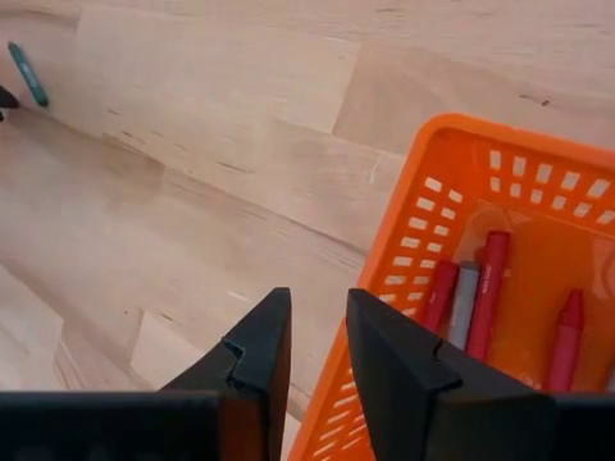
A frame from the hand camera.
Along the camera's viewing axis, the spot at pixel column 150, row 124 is 26.8 cm out.
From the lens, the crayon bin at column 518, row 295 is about 16.3 cm away.
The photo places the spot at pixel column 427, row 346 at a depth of 7.4 cm.
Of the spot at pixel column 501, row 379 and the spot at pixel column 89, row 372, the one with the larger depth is the spot at pixel column 89, row 372.
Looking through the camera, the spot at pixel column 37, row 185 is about 32.8 cm away.
